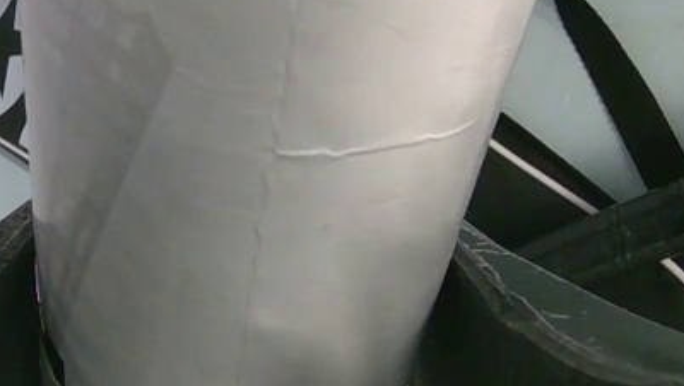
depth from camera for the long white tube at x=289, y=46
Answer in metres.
0.067

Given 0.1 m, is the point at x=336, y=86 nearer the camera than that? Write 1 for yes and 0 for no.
1

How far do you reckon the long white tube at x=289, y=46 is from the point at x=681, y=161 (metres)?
0.290

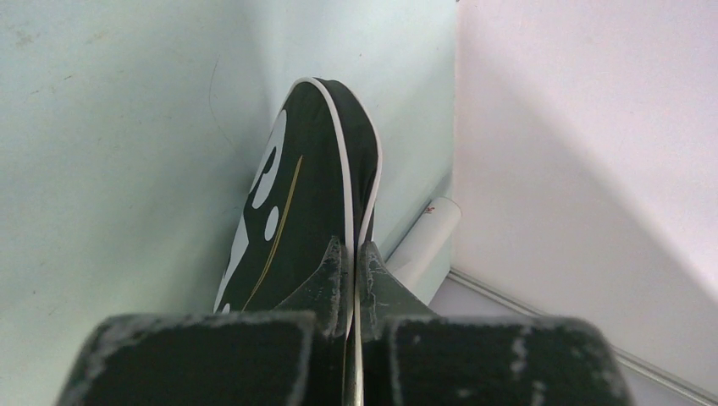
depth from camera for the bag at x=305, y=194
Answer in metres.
0.165

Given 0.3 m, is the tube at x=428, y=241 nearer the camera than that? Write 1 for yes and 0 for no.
0

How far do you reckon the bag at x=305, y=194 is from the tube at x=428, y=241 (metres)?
0.510

